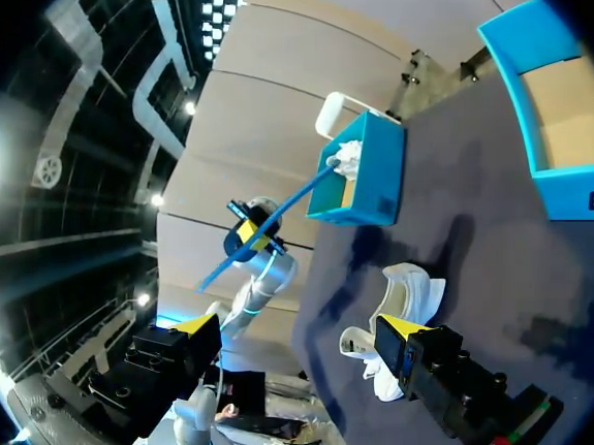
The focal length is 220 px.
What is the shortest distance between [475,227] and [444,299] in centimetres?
14.7

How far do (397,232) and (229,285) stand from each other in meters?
1.811

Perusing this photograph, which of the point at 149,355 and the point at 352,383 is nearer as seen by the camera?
the point at 149,355

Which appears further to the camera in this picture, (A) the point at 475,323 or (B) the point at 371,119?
(B) the point at 371,119

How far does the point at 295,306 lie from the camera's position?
208.7cm

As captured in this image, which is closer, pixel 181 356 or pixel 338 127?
pixel 181 356

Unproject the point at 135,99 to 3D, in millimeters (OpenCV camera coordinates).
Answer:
(-3295, -2618, 3019)

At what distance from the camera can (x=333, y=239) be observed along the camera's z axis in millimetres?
902

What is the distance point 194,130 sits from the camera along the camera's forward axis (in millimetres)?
1747

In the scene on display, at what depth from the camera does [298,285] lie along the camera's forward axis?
1.967 m

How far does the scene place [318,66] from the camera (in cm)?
168.1

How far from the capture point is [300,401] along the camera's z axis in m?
1.197

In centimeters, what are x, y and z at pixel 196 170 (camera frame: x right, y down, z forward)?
(-89.7, -47.6, 177.6)

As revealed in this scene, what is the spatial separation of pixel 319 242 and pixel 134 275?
20.161 feet

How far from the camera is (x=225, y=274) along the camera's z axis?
1.911m

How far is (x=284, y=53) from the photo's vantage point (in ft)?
5.200

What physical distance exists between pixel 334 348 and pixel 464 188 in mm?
617

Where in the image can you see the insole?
[401,294]
